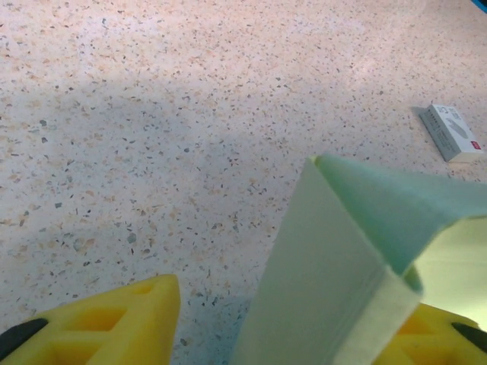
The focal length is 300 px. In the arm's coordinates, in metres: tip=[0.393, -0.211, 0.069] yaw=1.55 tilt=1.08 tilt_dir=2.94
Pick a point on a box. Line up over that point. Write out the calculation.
Box: pixel (335, 258)
Spot straight below the gripper: (247, 290)
Gap right in the image: about 0.004 m
Gap up in the image: about -0.004 m
Image right, in the arm's axes = (cos(yaw), sin(yaw)) = (cos(1.55), sin(1.55)) = (0.021, 1.000)
Image up, in the arm's axes = (-sin(yaw), cos(yaw)) = (-1.000, 0.021)
Move = gap right * image right + gap up * image up = 0.004 * (0.021, 1.000) + (-0.004) * (-1.000, 0.021) = (0.004, 0.004) m
Goal = tip + move = (0.393, -0.211) + (0.004, 0.004) = (0.397, -0.207) m
Distance to move = sqrt(0.004^2 + 0.004^2) = 0.006 m
Already lined up (within 0.02 m)? 0.006 < 0.02, so yes
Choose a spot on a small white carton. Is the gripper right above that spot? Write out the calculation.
Small white carton: pixel (453, 131)
Spot straight below the gripper: (247, 290)
Gap right in the image: about 0.199 m
Gap up in the image: about 0.156 m
Image right, in the arm's axes = (cos(yaw), sin(yaw)) = (cos(1.55), sin(1.55)) = (0.021, 1.000)
Image up, in the arm's axes = (-sin(yaw), cos(yaw)) = (-1.000, 0.021)
Move = gap right * image right + gap up * image up = 0.199 * (0.021, 1.000) + 0.156 * (-1.000, 0.021) = (-0.152, 0.202) m
Goal = tip + move = (0.393, -0.211) + (-0.152, 0.202) = (0.241, -0.009) m
Distance to move = sqrt((-0.152)^2 + 0.202^2) = 0.253 m
Lined up (within 0.02 m)? 0.253 >= 0.02, so no
